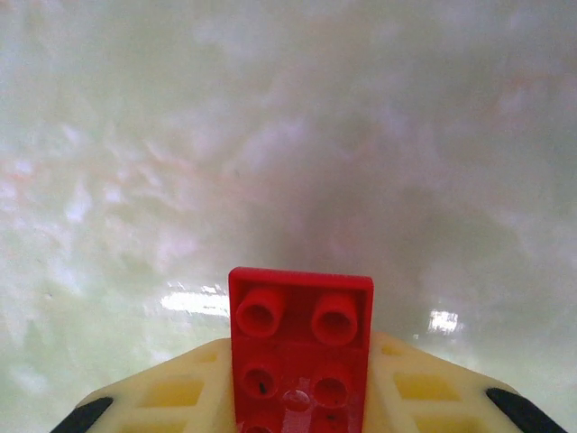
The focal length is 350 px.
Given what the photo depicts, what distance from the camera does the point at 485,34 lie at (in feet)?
0.306

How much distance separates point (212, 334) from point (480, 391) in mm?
88

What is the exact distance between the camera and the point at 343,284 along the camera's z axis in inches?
3.04

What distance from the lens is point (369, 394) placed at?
0.069m

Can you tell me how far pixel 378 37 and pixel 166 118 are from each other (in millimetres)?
68

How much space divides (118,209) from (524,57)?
13.1 cm

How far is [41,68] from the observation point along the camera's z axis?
11.5 centimetres

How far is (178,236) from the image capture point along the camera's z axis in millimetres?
119

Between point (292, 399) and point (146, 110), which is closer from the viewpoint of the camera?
point (292, 399)

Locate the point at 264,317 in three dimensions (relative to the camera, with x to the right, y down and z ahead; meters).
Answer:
(-0.006, 0.023, 0.079)

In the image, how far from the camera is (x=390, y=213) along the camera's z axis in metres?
0.106

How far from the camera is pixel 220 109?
0.108 metres

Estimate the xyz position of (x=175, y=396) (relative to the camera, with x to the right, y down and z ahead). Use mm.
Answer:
(-24, 36, 71)

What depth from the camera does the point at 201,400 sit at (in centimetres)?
6.3

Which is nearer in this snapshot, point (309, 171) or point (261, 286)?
point (261, 286)

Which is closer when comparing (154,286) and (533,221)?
(533,221)

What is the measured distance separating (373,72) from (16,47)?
11.6 centimetres

